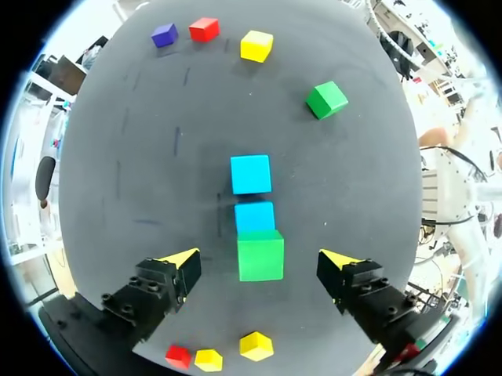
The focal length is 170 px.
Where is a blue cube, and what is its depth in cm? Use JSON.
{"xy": [249, 168], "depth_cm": 13.0}
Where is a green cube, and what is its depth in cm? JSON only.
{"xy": [260, 248], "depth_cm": 10.0}
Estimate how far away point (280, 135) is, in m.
0.16
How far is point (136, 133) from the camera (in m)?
0.15
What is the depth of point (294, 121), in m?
0.16
